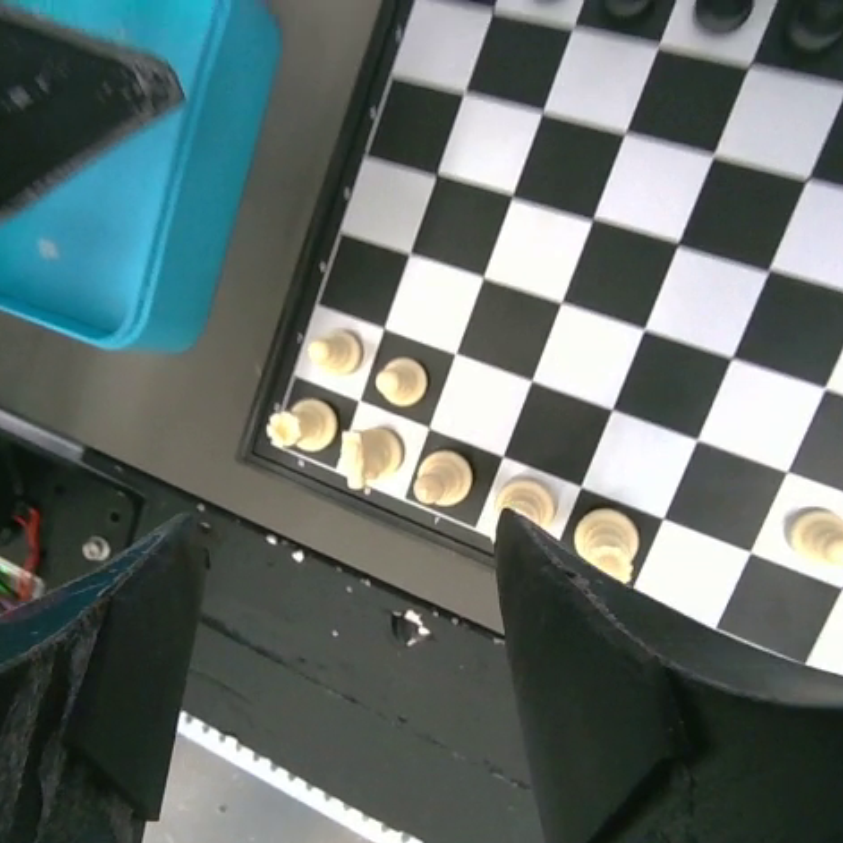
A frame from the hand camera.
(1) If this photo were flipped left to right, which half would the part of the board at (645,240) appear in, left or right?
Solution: left
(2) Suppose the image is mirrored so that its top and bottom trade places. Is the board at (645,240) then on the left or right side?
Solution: right
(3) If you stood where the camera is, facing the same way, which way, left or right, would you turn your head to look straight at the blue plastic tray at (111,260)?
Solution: left
